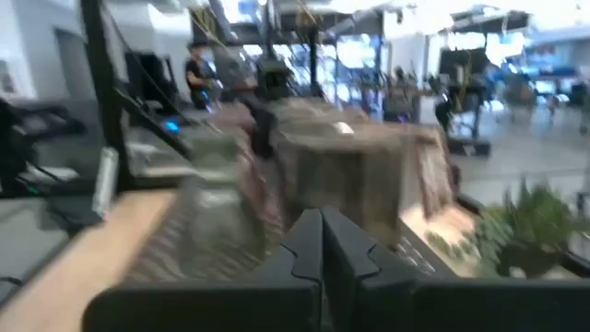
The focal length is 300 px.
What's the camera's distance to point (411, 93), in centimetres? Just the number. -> 412
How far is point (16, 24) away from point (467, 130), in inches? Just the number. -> 211
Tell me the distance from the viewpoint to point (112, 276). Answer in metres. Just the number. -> 0.41
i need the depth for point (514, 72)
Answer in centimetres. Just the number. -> 412
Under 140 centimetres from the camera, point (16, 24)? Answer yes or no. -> No
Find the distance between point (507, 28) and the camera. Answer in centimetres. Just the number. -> 401
